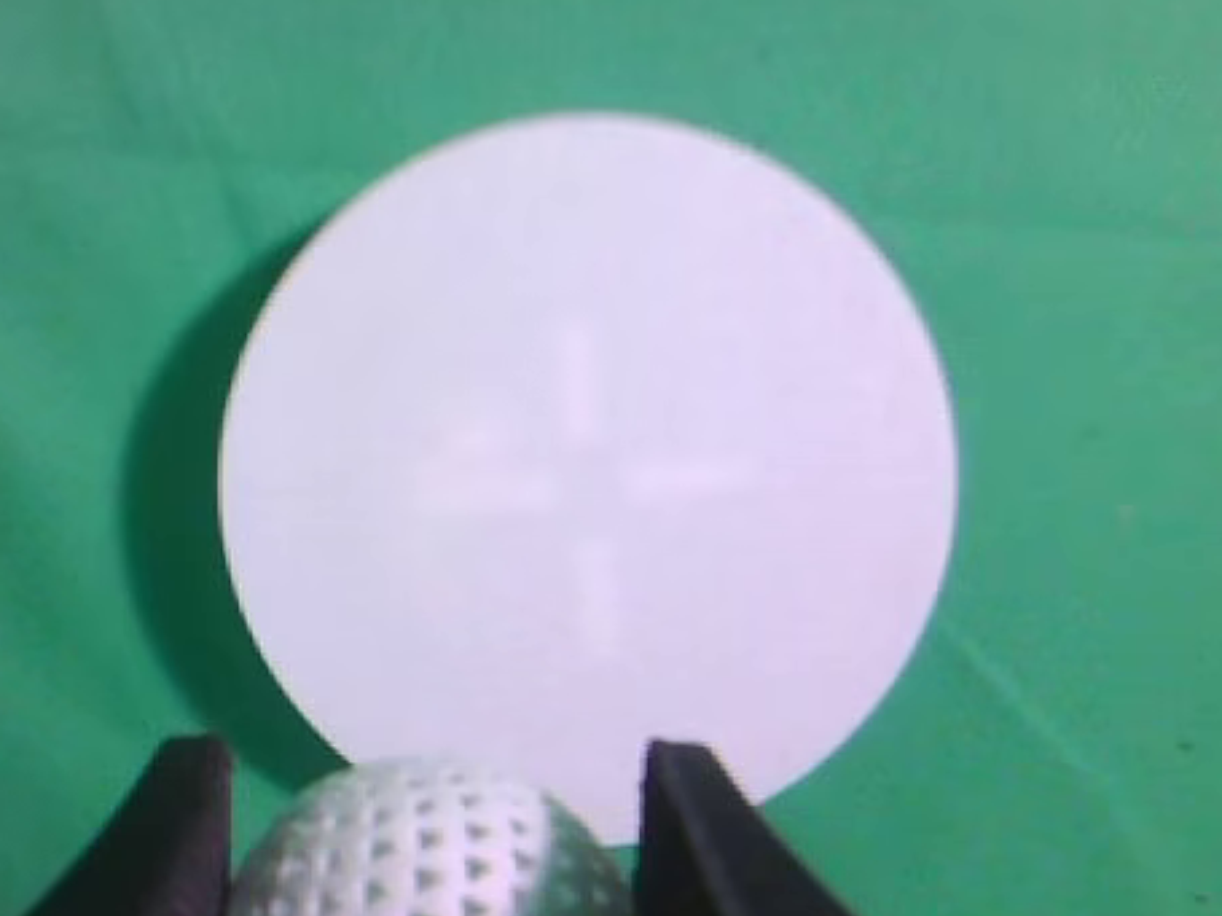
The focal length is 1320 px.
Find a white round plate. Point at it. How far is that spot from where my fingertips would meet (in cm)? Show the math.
Where the fingertips would meet: at (447, 849), depth ~ 12.0 cm
White round plate: at (592, 466), depth ~ 22.1 cm
Forward = object depth - fingertip depth = 22.1 - 12.0 = 10.1 cm
Right of the fingertips ~ 2.6 cm
Down from the fingertips ~ -3.8 cm
Distance = sqrt(forward**2 + right**2 + down**2) = sqrt(10.1**2 + 2.6**2 + (-3.8)**2) = 11.1 cm
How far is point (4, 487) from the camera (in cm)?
24.2
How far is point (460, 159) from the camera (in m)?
0.22
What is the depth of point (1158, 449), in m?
0.22
